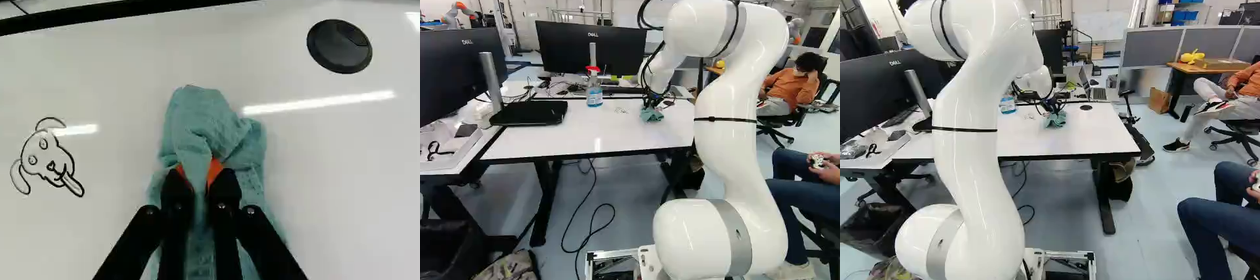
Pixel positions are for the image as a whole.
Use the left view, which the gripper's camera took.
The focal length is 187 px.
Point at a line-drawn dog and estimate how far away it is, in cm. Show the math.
Location: (48, 160)
Opposite edges: (9, 173), (71, 154)
Size in pixels = sqrt((71 - 9)^2 + (173 - 154)^2) = 65 px
Actual size ≈ 7.6 cm
Depth = focal length * actual size / size in pixels = 187 * 7.6 / 65 = 21.9 cm
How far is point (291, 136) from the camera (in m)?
0.23
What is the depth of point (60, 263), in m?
0.19
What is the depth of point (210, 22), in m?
0.27
